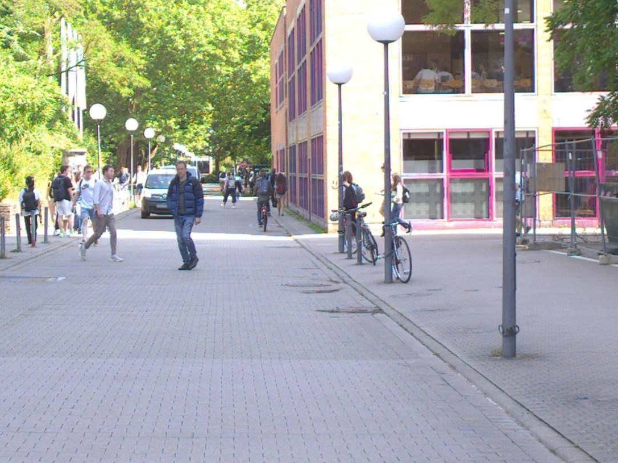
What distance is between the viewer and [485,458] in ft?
35.2

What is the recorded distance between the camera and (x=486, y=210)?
5343 cm

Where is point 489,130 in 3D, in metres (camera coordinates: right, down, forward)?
(4.91, -2.73, 53.16)

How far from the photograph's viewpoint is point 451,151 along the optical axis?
63.2m

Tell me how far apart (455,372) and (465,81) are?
39.9 metres

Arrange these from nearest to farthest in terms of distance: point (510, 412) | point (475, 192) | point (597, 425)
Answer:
1. point (597, 425)
2. point (510, 412)
3. point (475, 192)

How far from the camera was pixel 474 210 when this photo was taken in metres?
53.4

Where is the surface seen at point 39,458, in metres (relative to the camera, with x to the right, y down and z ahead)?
(-1.45, 1.22, 10.47)

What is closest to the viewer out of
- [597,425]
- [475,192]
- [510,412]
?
[597,425]

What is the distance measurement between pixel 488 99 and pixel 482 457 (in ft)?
140

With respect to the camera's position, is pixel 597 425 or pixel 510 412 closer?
pixel 597 425

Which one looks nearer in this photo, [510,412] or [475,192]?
[510,412]

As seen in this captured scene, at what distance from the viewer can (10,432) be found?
11.5 metres

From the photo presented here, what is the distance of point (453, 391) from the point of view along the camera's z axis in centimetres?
1406

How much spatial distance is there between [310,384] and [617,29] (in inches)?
664

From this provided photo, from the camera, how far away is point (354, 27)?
52.8 metres

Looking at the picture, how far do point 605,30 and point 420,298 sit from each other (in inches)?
331

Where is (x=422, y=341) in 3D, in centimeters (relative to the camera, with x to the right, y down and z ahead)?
(106, 102, 1837)

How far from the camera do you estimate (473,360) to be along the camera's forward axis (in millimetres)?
16226

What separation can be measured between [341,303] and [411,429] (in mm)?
11906

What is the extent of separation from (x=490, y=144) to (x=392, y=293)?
125 ft

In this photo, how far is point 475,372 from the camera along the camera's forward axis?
15415mm
